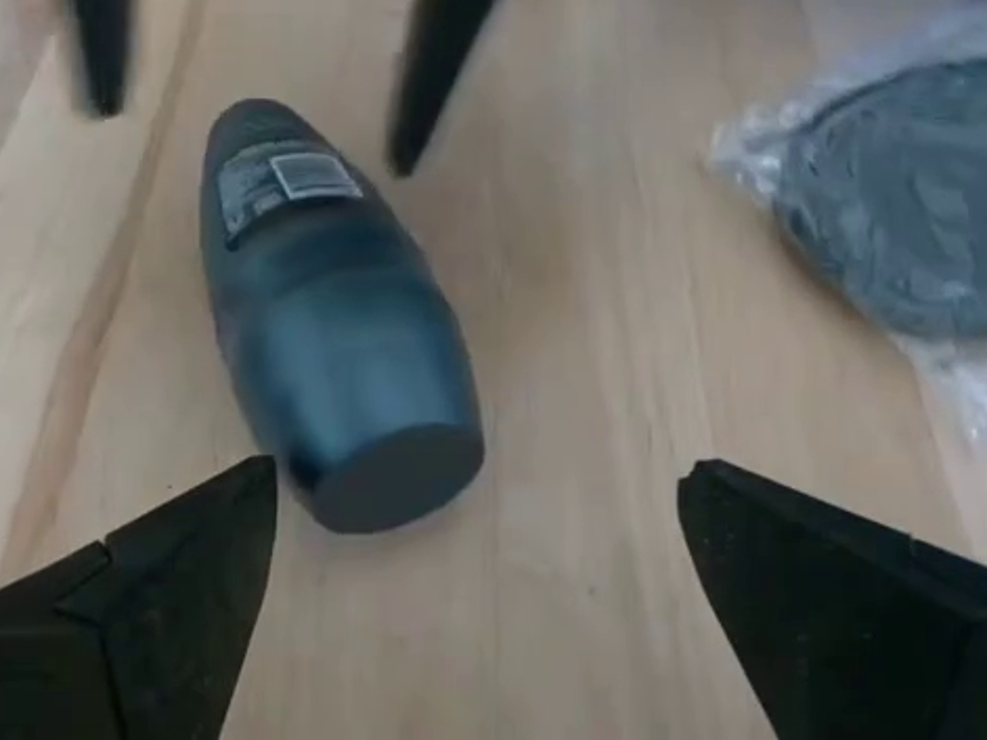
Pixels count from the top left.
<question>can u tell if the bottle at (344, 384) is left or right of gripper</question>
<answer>left</answer>
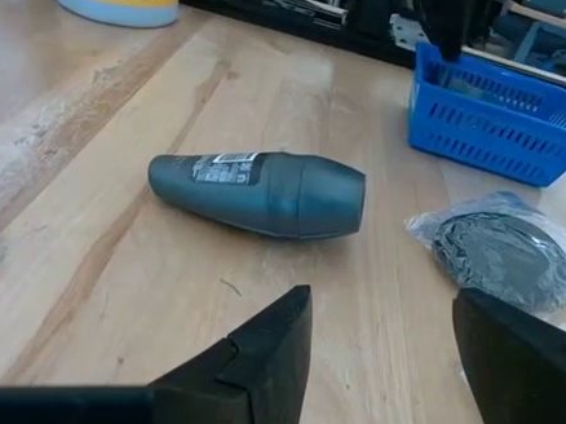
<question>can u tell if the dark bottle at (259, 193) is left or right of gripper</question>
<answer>left</answer>
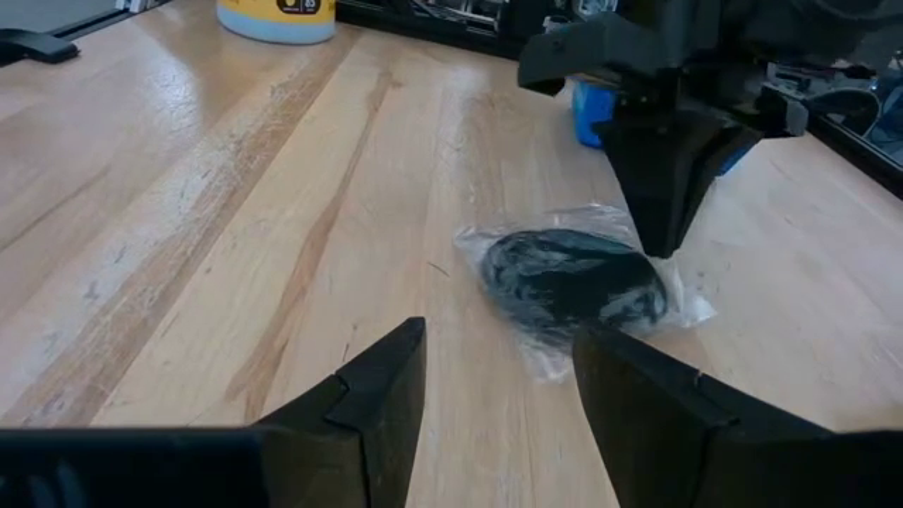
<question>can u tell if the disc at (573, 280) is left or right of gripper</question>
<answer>right</answer>
